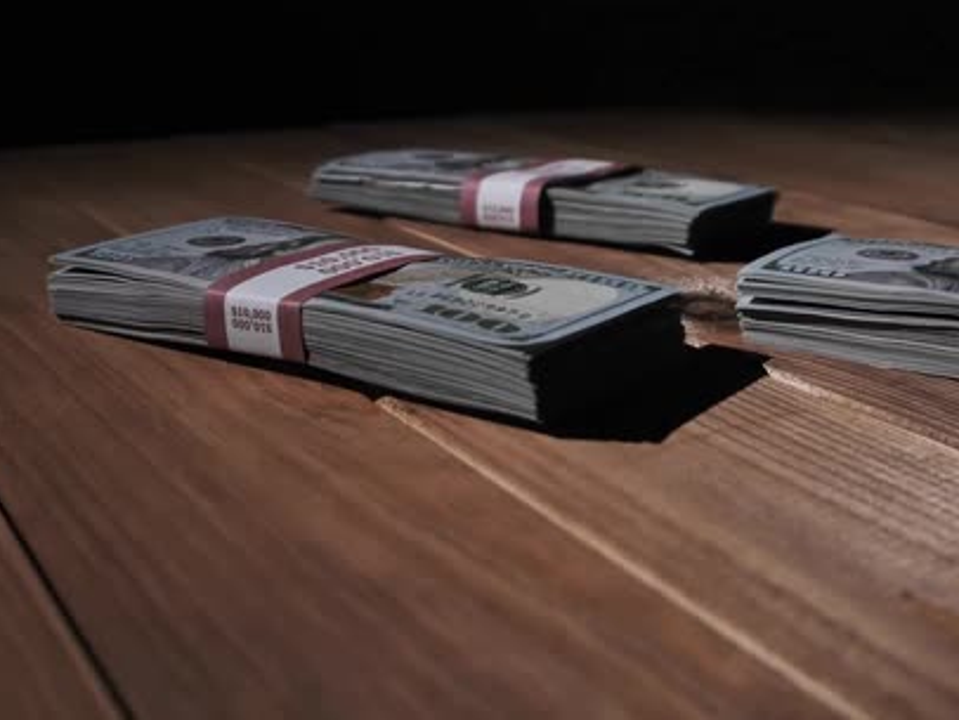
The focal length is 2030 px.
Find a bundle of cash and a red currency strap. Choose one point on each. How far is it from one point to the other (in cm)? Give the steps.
Bundle of cash: at (379, 312), depth ≈ 45.6 cm
Red currency strap: at (286, 291), depth ≈ 47.6 cm
Offset across the image ≈ 2.4 cm
Depth offset = 47.6 − 45.6 = 2.0 cm
Distance = √(offset across the image² + depth offset²) = √(2.4² + 2.0²) = 3.1 cm
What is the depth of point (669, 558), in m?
0.384
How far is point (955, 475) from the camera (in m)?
0.421
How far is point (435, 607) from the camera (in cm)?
36.9
